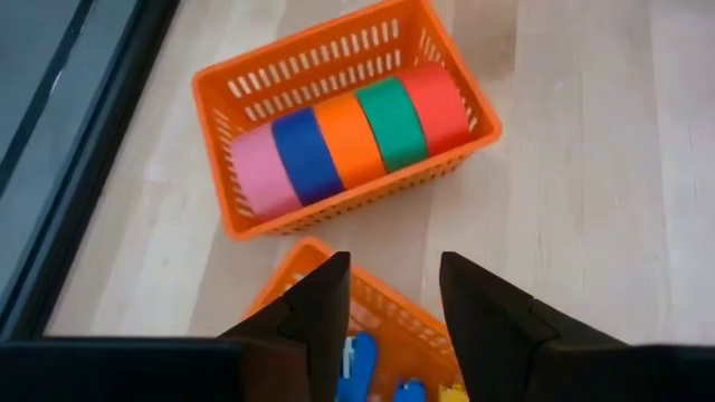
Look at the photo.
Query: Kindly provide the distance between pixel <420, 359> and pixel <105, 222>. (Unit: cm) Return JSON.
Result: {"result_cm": 24.2}
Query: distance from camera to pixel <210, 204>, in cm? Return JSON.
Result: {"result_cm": 25.9}
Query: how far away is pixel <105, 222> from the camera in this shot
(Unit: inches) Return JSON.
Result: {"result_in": 10.4}
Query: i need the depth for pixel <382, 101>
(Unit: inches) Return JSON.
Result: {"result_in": 7.6}
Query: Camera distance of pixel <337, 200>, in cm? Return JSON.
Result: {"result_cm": 18.6}
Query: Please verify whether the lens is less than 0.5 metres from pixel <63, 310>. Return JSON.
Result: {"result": true}
